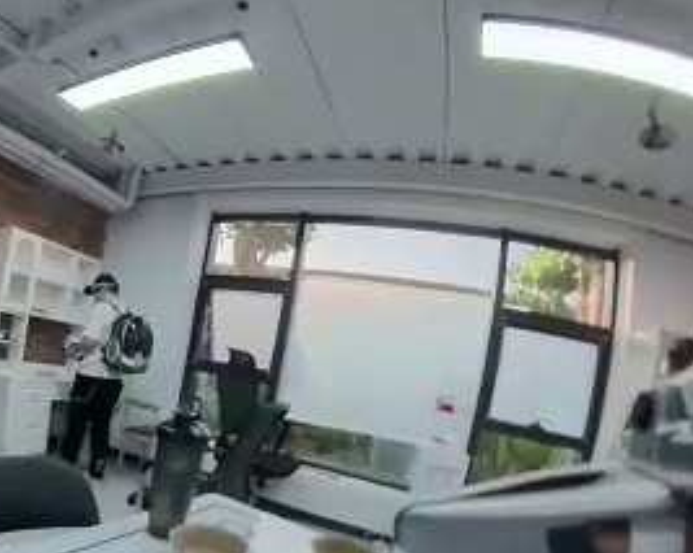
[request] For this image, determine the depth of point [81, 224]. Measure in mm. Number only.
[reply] 3431
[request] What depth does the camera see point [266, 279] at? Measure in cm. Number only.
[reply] 366.8
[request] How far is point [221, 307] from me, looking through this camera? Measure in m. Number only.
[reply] 3.685
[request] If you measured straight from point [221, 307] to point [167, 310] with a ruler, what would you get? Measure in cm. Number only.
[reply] 53.1
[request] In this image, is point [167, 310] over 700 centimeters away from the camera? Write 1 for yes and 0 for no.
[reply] 0
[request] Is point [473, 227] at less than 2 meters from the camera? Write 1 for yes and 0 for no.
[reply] 0
